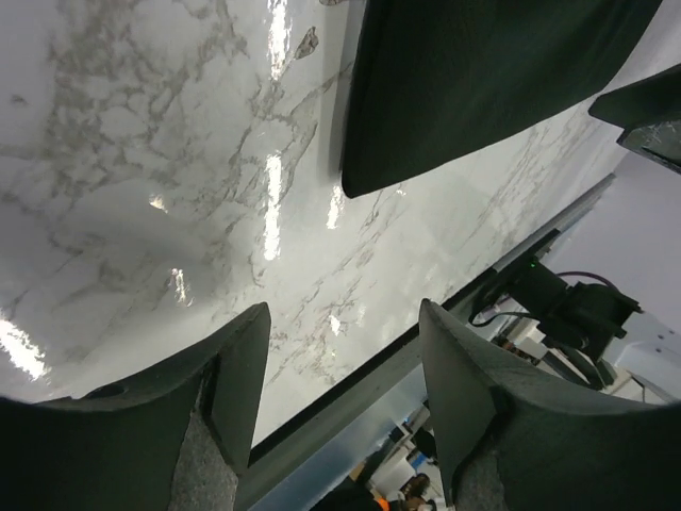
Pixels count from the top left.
- From point (543, 138), how far is point (286, 23)? In cm, please. Answer in a sentence.
- The distance is about 25.2cm.
- Does the camera see point (543, 138) at a greater distance than point (56, 237)? True or false?
- True.
- whats closer to the camera point (122, 75) or point (371, 406)
Answer in a sentence.
- Point (122, 75) is closest.
